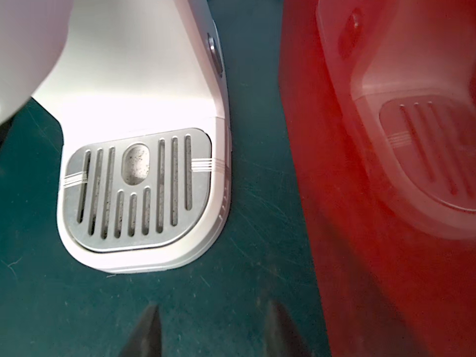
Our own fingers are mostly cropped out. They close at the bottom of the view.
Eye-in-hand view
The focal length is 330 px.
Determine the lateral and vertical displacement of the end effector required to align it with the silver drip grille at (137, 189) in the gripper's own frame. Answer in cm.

It's 4.5 centimeters to the left and 3.1 centimeters down in the gripper's frame.

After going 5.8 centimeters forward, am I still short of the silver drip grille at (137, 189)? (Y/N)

Y

